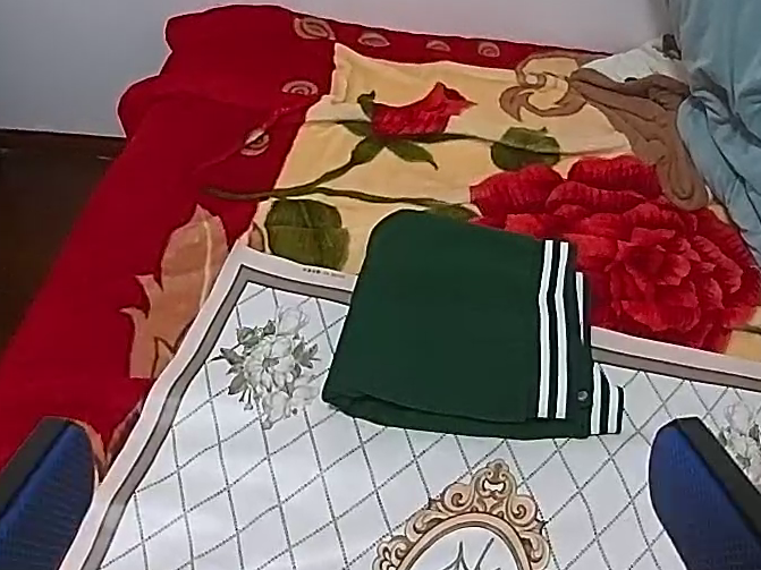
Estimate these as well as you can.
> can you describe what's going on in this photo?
a dark green garment with white stripes is folded up on a white mat with a diamond pattern. the mat lies on a red and cream blanket with big roses on it, and there's some light blue fabric at the upper right. two blue and black gripper fingers poke in at the bottom corners.
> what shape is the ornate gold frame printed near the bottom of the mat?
rounded, like an oval
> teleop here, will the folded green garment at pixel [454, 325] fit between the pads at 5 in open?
no
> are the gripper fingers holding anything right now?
no, they're empty
